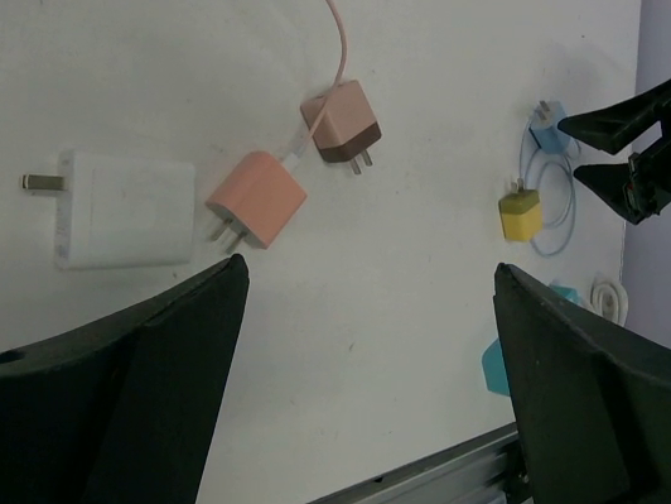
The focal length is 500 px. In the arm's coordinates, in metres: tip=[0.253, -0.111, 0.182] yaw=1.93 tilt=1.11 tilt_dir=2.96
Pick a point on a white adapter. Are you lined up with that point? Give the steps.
White adapter: at (124, 210)
Spot straight below the gripper: (175, 245)
Error right in the picture ≈ -0.025 m
Error up in the picture ≈ 0.018 m
Picture right, in the arm's axes = (cos(yaw), sin(yaw)) = (cos(1.93), sin(1.93)) = (-0.352, 0.936)
Picture up, in the arm's axes = (-sin(yaw), cos(yaw)) = (-0.936, -0.352)
Move = error right * picture right + error up * picture up = -0.025 * (-0.352, 0.936) + 0.018 * (-0.936, -0.352) = (-0.008, -0.030) m
Target = tip + move = (0.253, -0.111) + (-0.008, -0.030) = (0.245, -0.141) m
Length of the move = sqrt((-0.008)^2 + (-0.030)^2) = 0.031 m
Lined up (within 0.02 m)? 0.031 >= 0.02, so no
